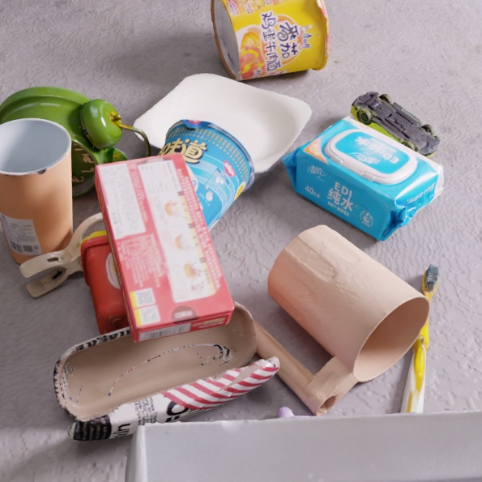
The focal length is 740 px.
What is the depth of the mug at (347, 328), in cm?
59.8
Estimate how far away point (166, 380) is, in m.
0.521
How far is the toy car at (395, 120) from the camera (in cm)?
82.1
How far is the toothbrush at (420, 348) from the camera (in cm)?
60.4
